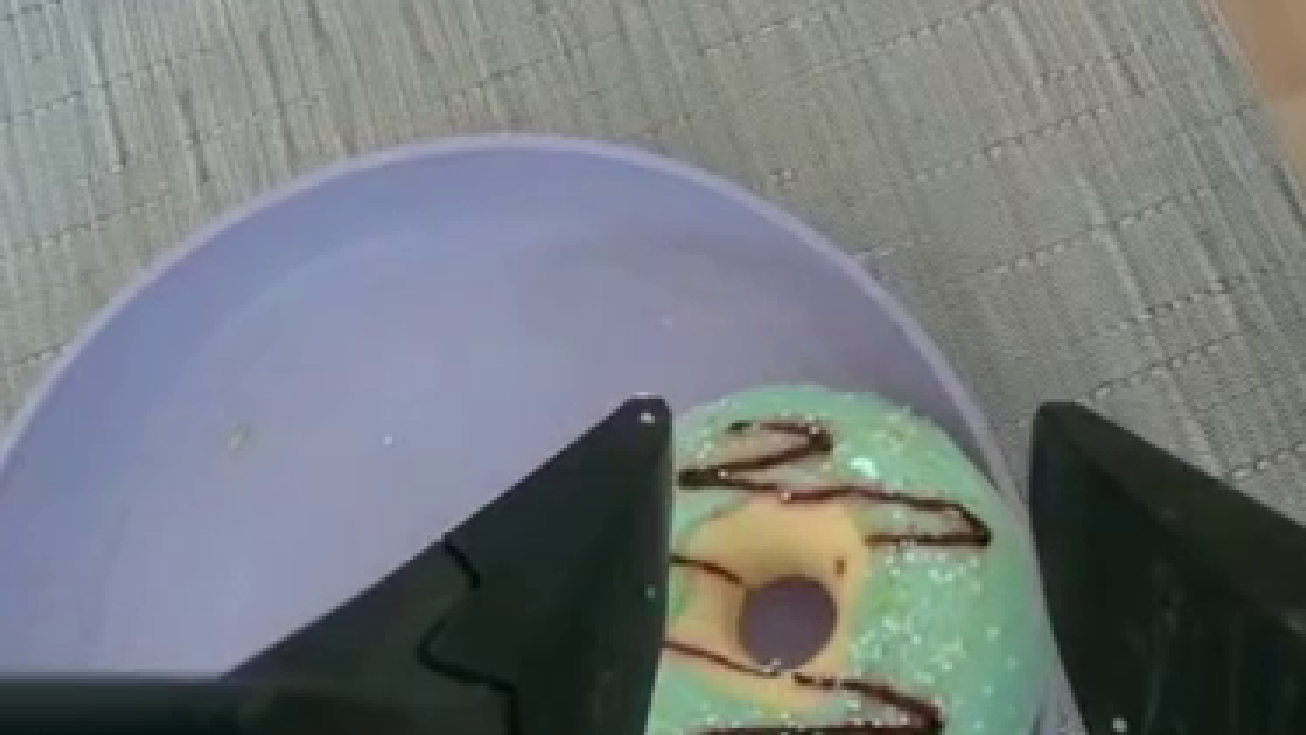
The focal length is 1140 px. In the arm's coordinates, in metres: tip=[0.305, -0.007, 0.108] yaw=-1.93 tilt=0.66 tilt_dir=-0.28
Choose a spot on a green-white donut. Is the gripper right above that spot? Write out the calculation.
Green-white donut: pixel (803, 617)
Where the gripper would land: (840, 557)
Error right in the image: about -0.006 m
Error up in the image: about -0.010 m
Image right, in the arm's axes = (cos(yaw), sin(yaw)) = (cos(-1.93), sin(-1.93)) = (-0.352, -0.936)
Image up, in the arm's axes = (-sin(yaw), cos(yaw)) = (0.936, -0.352)
Move = error right * image right + error up * image up = -0.006 * (-0.352, -0.936) + (-0.010) * (0.936, -0.352) = (-0.007, 0.009) m
Target = tip + move = (0.305, -0.007) + (-0.007, 0.009) = (0.298, 0.002) m
Length of the move = sqrt((-0.007)^2 + 0.009^2) = 0.011 m
Lined up (within 0.02 m)? 0.011 < 0.02, so yes
